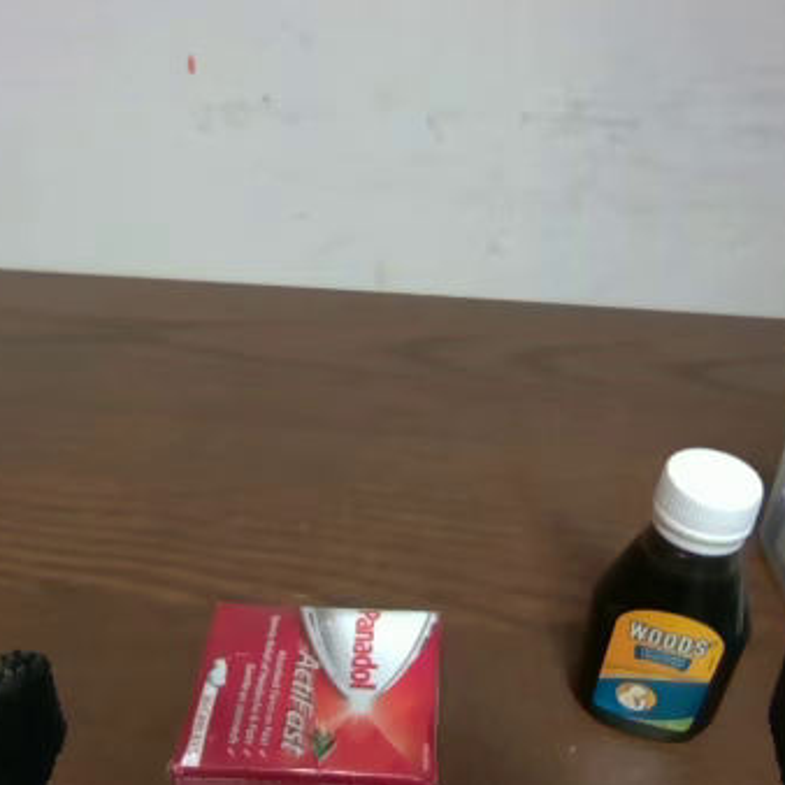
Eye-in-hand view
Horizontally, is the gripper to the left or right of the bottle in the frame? left
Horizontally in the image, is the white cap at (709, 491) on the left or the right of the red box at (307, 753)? right
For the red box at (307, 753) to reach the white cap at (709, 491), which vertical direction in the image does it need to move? up
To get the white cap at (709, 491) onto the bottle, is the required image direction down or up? down
